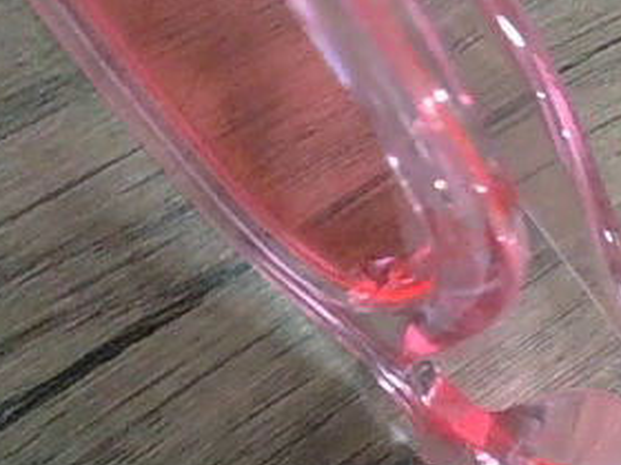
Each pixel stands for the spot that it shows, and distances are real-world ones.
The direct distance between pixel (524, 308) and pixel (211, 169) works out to 4 cm.
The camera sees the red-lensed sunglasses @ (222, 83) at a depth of 8 cm.
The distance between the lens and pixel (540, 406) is 10 cm.
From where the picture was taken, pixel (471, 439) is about 10 cm away.
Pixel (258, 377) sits 9 cm from the camera.
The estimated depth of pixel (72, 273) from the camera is 8 cm.
